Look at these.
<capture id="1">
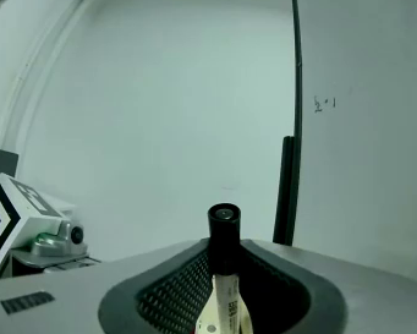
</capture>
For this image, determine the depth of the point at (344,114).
Around 15.2 cm
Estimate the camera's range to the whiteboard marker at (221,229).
Around 9.8 cm
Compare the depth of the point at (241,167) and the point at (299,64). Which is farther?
The point at (241,167)
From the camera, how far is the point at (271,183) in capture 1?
Around 138.9 cm
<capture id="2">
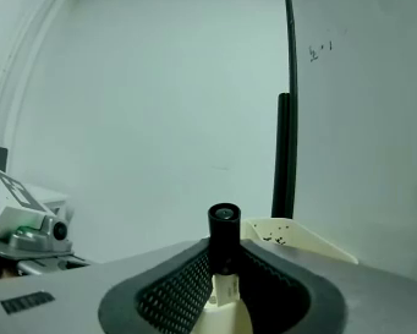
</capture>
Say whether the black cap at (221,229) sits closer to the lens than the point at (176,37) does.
Yep
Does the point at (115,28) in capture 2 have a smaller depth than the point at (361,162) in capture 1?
Nope
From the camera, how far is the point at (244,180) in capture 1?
Around 140.0 cm
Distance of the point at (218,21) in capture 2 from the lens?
Around 136.0 cm
